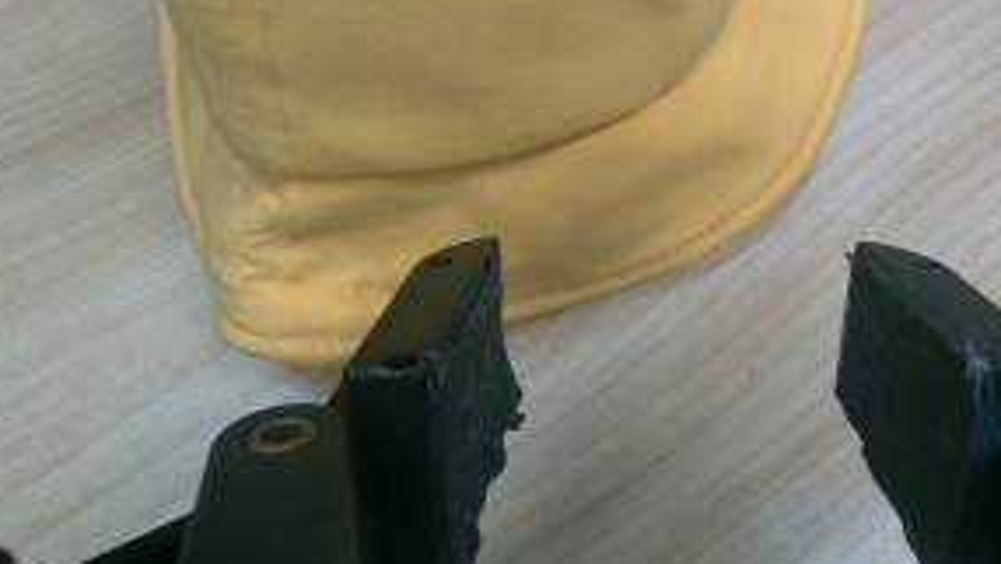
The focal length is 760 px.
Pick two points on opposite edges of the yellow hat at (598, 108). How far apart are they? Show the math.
Actual size ≈ 16.2 cm
Edges: (169, 108), (834, 108)
Size in the image = 834 − 169 = 665 px
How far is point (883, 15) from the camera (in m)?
0.20
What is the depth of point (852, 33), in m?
0.19
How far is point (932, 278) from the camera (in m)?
0.09
